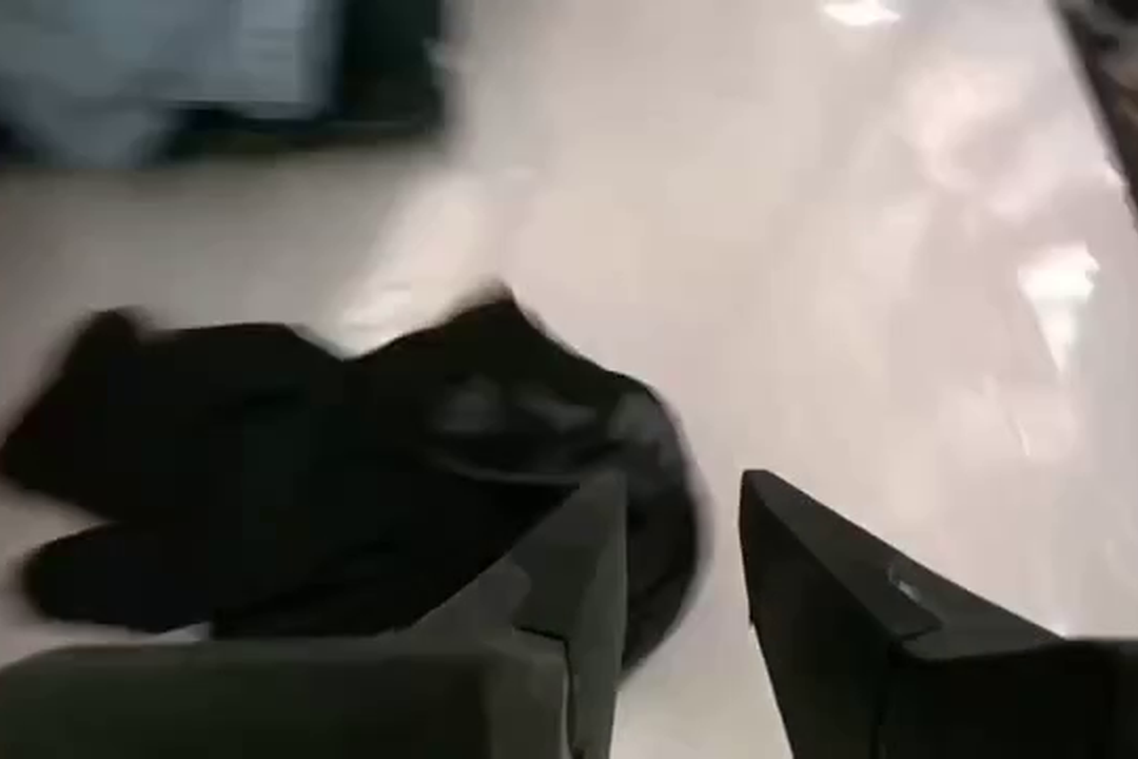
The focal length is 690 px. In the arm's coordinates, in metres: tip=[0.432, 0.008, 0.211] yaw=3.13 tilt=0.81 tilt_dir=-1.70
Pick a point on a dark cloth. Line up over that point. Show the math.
Dark cloth: pixel (310, 483)
Spot straight below the gripper: (586, 634)
Offset right in the image: about -0.109 m
Offset up in the image: about 0.049 m
Image right, in the arm's axes = (cos(yaw), sin(yaw)) = (cos(3.13), sin(3.13)) = (-1.000, 0.012)
Image up, in the arm's axes = (-sin(yaw), cos(yaw)) = (-0.012, -1.000)
Move = offset right * image right + offset up * image up = -0.109 * (-1.000, 0.012) + 0.049 * (-0.012, -1.000) = (0.108, -0.050) m
Target = tip + move = (0.432, 0.008) + (0.108, -0.050) = (0.540, -0.042) m
Length of the move = sqrt(0.108^2 + (-0.050)^2) = 0.119 m
Lined up already (within 0.02 m)? 0.119 >= 0.02, so no
